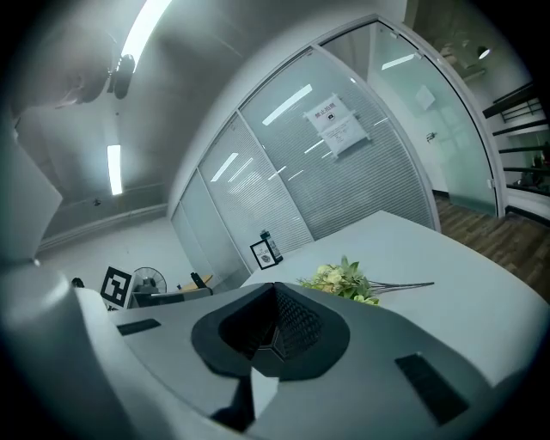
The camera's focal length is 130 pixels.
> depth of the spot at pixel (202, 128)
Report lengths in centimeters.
about 165.6 centimeters
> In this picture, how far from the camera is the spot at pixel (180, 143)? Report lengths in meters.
about 2.032 meters
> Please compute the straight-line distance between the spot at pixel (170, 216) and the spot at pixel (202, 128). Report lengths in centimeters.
about 263.7 centimeters
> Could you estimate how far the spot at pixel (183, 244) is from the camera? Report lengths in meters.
about 3.041 meters
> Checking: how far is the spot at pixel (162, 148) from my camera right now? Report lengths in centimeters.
about 218.1 centimeters
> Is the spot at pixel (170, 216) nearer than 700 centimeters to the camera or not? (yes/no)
yes
